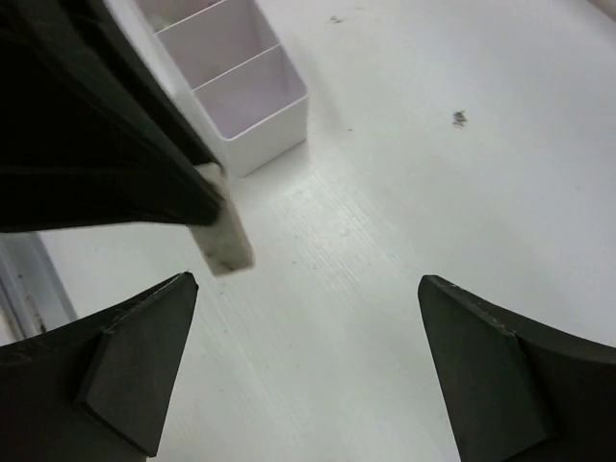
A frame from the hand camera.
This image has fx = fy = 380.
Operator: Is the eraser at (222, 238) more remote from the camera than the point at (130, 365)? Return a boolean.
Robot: true
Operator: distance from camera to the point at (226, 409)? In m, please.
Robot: 0.316 meters
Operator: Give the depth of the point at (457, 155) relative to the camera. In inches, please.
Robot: 15.7 inches
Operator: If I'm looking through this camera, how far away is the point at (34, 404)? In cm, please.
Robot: 6.3 centimeters
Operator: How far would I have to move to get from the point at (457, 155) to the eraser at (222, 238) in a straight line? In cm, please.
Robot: 32.0 centimeters
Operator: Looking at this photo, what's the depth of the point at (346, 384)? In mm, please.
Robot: 322 millimeters
